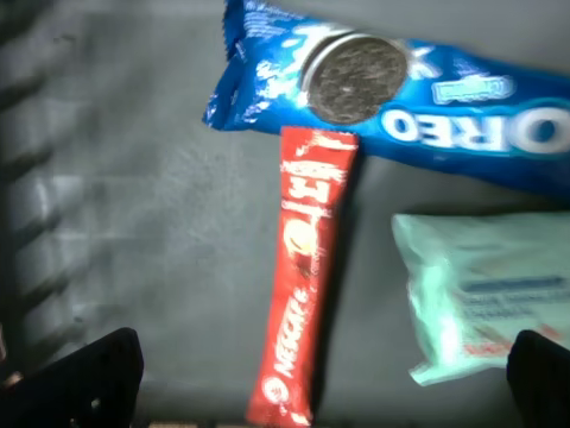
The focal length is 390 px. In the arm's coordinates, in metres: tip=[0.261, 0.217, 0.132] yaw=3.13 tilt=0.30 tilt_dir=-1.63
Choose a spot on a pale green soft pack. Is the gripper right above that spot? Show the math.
Pale green soft pack: at (533, 291)
Going straight down, the gripper lands at: (318, 257)
Error right in the image ≈ 0.100 m
Error up in the image ≈ -0.014 m
Image right, in the arm's axes = (cos(yaw), sin(yaw)) = (cos(3.13), sin(3.13)) = (-1.000, 0.012)
Image up, in the arm's axes = (-sin(yaw), cos(yaw)) = (-0.012, -1.000)
Move = error right * image right + error up * image up = 0.100 * (-1.000, 0.012) + (-0.014) * (-0.012, -1.000) = (-0.100, 0.015) m
Target = tip + move = (0.261, 0.217) + (-0.100, 0.015) = (0.161, 0.232) m
Distance to move = sqrt((-0.100)^2 + 0.015^2) = 0.101 m
Lined up (within 0.02 m)? 0.101 >= 0.02, so no
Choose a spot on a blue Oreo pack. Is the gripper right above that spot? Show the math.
Blue Oreo pack: at (475, 119)
Going straight down, the gripper lands at: (318, 257)
Error right in the image ≈ 0.068 m
Error up in the image ≈ 0.064 m
Image right, in the arm's axes = (cos(yaw), sin(yaw)) = (cos(3.13), sin(3.13)) = (-1.000, 0.012)
Image up, in the arm's axes = (-sin(yaw), cos(yaw)) = (-0.012, -1.000)
Move = error right * image right + error up * image up = 0.068 * (-1.000, 0.012) + 0.064 * (-0.012, -1.000) = (-0.069, -0.063) m
Target = tip + move = (0.261, 0.217) + (-0.069, -0.063) = (0.192, 0.154) m
Distance to move = sqrt((-0.069)^2 + (-0.063)^2) = 0.093 m
Lined up (within 0.02 m)? 0.093 >= 0.02, so no
